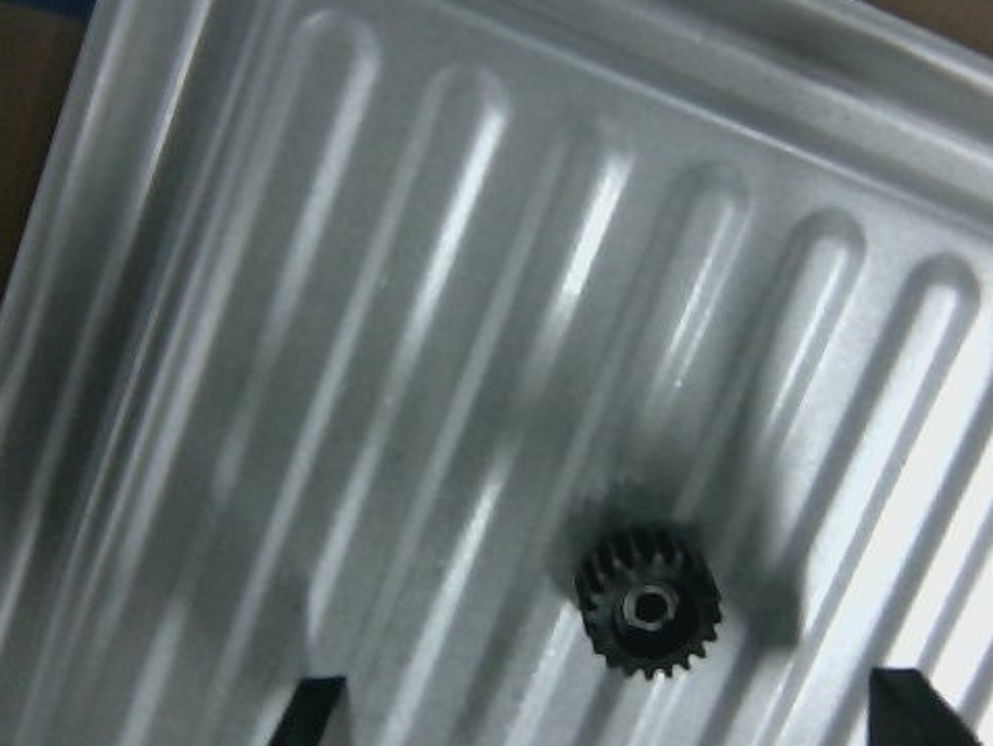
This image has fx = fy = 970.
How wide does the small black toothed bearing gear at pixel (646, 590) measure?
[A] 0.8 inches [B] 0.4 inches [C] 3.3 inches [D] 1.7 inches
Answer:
A
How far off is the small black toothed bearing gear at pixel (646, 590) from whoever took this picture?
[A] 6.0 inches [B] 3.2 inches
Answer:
A
